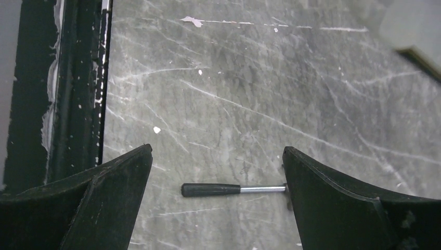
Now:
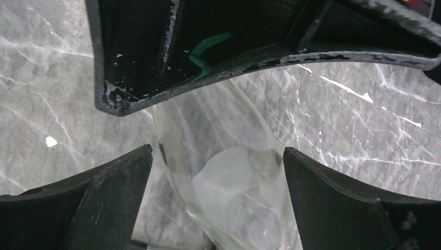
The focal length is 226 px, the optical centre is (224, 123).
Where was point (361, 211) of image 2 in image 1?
on the gripper
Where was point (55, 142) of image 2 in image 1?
[159, 129]
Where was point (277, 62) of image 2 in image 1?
moved
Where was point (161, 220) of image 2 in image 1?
[243, 166]
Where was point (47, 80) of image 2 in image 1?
[144, 92]
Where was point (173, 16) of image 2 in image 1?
out of view
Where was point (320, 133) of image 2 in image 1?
[339, 68]
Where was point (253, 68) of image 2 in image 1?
moved
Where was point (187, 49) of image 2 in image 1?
moved
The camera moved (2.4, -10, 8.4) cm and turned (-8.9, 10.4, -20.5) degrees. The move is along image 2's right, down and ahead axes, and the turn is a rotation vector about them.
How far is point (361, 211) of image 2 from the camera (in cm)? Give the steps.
Same point in image 1: it moves with the camera, so can't triangulate
Depth by eye ≈ 6.3 cm
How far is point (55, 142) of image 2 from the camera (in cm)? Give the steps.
Same point in image 1: (159, 129)
Lens distortion: small
Corrected for the turn = (159, 129) rotated by (8.9, -10.4, 20.5) degrees = (120, 60)
Shift in y = 60 - 142 = -82 px
Pixels from centre = 60 - 123 = -63 px
Depth = (focal length × move down - pixels from centre × move ahead) / shift = (226 × (-10) - (-63) × 8.4) / (-82) = (-2260 - (-529.2)) / (-82) = -1730.8 / (-82) = 21.1 cm
